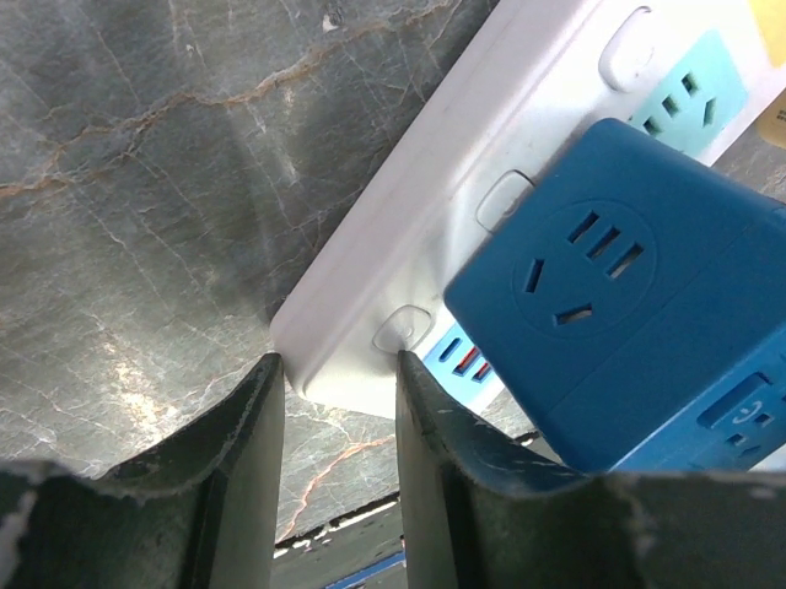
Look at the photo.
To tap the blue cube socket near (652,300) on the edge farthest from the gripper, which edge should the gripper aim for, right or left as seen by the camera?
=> Right
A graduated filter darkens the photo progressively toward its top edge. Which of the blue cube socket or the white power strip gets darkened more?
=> The white power strip
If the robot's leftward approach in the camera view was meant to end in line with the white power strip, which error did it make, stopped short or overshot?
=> Overshot
